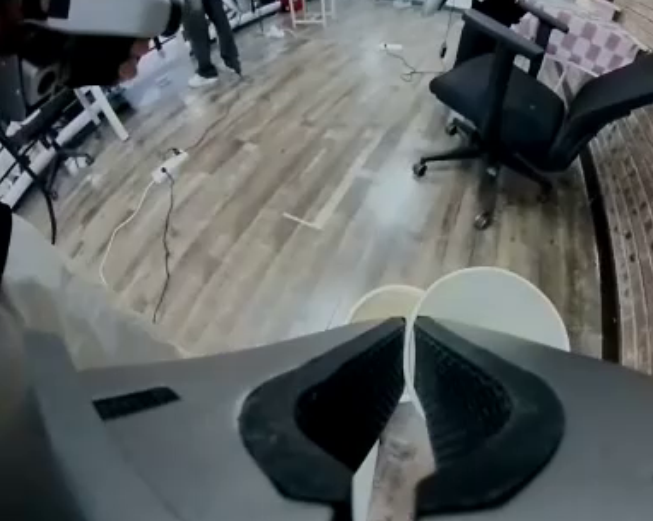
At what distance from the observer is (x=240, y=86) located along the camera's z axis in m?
1.720

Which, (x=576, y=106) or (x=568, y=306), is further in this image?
(x=568, y=306)

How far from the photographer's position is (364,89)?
1483 millimetres

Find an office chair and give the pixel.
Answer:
(578,108)

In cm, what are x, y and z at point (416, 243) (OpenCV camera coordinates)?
(34.2, -5.8, 96.2)

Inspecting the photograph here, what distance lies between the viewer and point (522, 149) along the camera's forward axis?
0.634 meters

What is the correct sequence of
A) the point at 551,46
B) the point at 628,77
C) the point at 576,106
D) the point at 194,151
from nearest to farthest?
1. the point at 628,77
2. the point at 576,106
3. the point at 551,46
4. the point at 194,151

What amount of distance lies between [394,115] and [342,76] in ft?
2.116

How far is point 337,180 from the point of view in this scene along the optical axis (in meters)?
1.166

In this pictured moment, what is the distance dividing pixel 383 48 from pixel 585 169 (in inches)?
77.39

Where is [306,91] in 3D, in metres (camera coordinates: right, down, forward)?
(-0.196, -1.126, 1.556)

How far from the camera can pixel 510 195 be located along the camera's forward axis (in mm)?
954

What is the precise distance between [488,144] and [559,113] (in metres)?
0.422

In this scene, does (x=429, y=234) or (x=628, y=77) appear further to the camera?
(x=429, y=234)

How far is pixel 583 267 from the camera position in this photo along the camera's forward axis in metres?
0.746

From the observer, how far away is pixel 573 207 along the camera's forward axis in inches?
33.60

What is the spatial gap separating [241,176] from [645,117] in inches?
75.68

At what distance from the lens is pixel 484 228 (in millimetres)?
923
